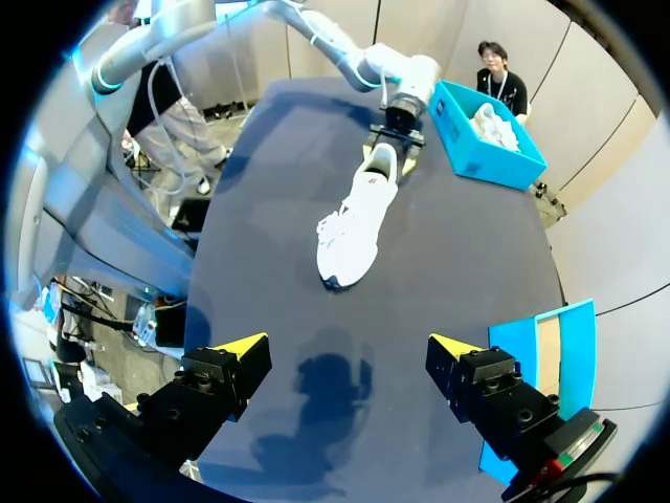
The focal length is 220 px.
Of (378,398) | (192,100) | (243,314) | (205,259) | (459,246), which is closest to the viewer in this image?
(378,398)

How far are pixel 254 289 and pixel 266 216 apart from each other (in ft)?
0.535

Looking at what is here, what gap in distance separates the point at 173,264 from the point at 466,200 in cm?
97.5

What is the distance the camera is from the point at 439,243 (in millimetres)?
455

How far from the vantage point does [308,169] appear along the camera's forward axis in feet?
1.666

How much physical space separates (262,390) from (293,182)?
1.479ft

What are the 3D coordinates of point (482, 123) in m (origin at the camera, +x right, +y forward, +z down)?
(0.466, 0.564, -0.473)

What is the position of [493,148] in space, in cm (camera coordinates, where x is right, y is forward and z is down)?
(36.3, 41.8, -27.6)

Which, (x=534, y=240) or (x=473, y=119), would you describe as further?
(x=473, y=119)

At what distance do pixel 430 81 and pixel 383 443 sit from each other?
823mm

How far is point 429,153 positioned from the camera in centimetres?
55.9

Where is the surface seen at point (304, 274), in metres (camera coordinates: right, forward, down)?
(-0.086, 0.414, 0.031)

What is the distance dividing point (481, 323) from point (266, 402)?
0.457 m

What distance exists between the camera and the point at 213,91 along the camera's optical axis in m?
1.508

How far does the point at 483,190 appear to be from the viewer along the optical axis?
527 millimetres

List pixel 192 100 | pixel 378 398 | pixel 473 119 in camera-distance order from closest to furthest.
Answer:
pixel 378 398 < pixel 473 119 < pixel 192 100

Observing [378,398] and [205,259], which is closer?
[378,398]

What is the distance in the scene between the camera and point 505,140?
51.0 centimetres

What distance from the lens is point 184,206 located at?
0.911 meters

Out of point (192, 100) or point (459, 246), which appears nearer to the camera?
point (459, 246)

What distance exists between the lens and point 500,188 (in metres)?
0.540

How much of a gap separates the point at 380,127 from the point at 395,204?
197 mm

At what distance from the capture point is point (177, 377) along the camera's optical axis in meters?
0.056
